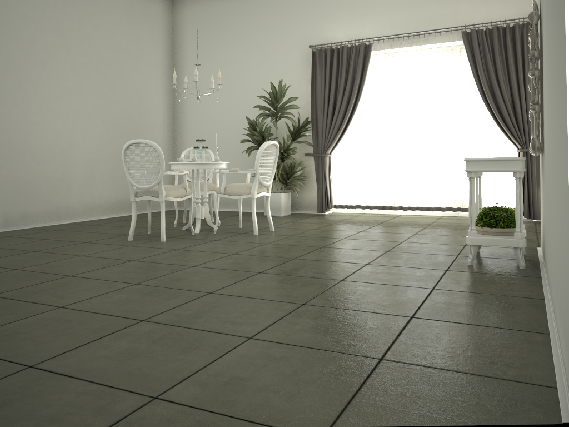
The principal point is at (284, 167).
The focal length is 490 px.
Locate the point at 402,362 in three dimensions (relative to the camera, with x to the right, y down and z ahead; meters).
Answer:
(0.45, 0.75, 1.87)

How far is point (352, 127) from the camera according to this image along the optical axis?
756cm

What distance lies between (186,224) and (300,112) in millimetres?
2671

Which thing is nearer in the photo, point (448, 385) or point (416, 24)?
point (448, 385)

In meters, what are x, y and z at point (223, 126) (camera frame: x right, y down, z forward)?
(-1.09, -0.72, 8.67)

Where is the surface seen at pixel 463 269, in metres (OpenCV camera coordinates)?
(1.29, 0.74, 3.54)

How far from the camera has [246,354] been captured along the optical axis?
6.47ft

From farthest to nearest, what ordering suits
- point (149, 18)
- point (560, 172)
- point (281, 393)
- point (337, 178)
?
point (149, 18) → point (337, 178) → point (560, 172) → point (281, 393)

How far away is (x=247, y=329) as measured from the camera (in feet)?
7.47

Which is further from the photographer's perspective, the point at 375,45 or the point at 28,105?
the point at 375,45

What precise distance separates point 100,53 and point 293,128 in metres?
3.21

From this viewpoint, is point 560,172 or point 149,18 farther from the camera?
point 149,18

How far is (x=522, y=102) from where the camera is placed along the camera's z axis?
6.32 meters

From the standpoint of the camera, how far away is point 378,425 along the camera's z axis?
143 cm

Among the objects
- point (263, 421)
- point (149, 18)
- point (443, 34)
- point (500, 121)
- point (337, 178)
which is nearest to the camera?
point (263, 421)

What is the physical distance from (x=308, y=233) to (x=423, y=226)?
1.52 m

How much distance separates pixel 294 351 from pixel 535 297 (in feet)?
5.17

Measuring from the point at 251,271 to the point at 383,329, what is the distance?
4.85 feet

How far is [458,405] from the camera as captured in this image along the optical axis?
153 cm

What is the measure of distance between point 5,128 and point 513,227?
589cm

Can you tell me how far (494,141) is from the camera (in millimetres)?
6631

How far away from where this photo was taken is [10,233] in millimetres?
5888

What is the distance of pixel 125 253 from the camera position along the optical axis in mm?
4409
